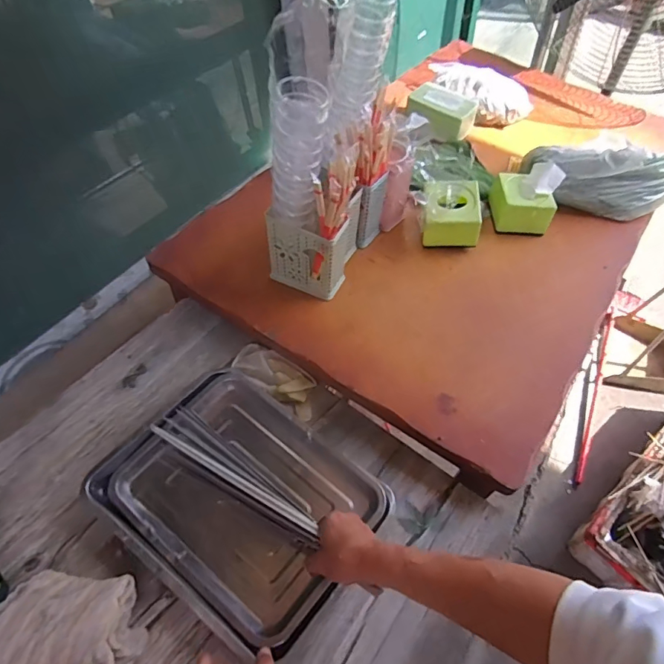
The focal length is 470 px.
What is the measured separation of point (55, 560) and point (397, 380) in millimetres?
537

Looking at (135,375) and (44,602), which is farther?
(135,375)

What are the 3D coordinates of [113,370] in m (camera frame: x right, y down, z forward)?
(-0.364, 0.069, 0.836)

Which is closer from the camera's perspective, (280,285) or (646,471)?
(280,285)

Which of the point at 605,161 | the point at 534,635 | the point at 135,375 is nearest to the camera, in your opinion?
the point at 534,635

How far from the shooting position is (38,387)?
1067 mm

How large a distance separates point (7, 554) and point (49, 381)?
48.7 cm

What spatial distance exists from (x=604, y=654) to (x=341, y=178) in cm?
65.6

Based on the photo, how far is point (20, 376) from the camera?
1089mm

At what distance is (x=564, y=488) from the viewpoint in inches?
55.18

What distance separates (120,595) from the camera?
0.594 metres

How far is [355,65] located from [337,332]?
406mm

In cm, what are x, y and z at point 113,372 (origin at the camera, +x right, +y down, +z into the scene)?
(-36.2, 7.2, 83.2)

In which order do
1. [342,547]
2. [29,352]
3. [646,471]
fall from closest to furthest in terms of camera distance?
[342,547] → [29,352] → [646,471]

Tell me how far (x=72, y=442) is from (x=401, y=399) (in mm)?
508

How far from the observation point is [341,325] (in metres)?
0.820

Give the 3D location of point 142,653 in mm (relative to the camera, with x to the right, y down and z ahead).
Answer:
(-234, 403, 590)

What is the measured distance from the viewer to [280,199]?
74.6cm

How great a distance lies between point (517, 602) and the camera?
0.404m

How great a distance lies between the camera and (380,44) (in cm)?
70.3

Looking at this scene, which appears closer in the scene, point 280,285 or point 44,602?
point 44,602

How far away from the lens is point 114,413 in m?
0.783

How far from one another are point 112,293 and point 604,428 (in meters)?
1.540
